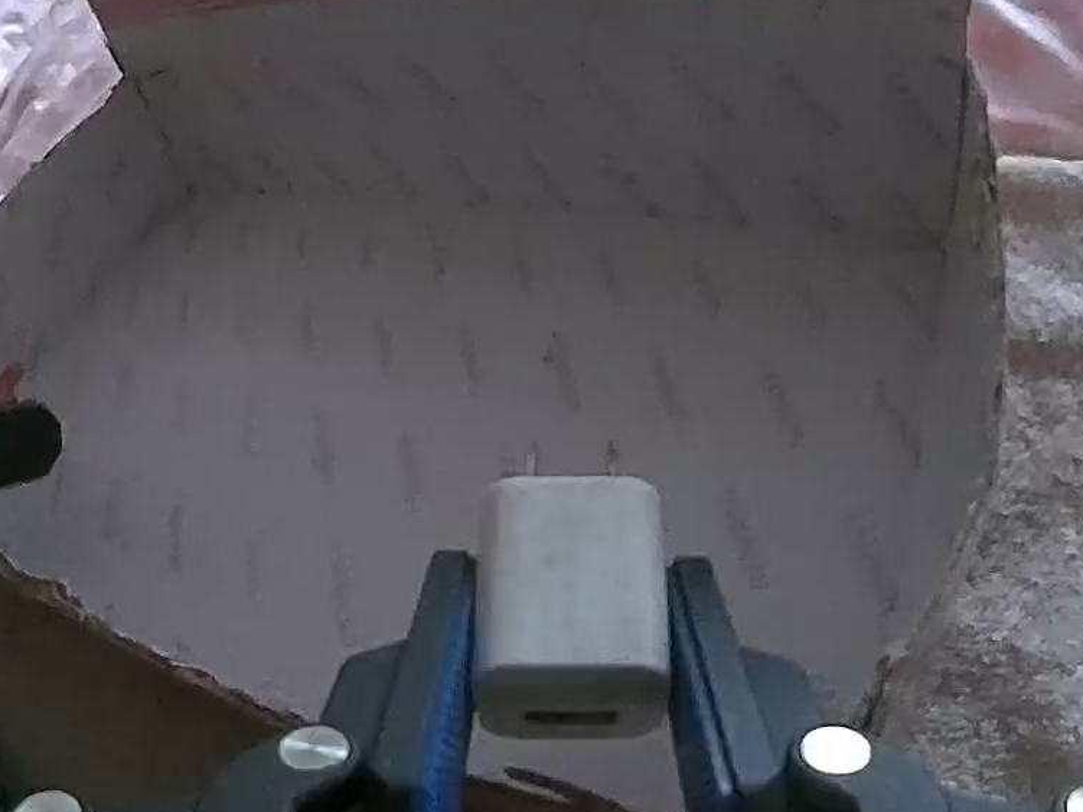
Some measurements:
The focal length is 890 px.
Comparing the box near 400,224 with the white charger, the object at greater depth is the box.
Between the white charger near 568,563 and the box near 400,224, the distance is seven inches.
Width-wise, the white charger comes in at one inch.
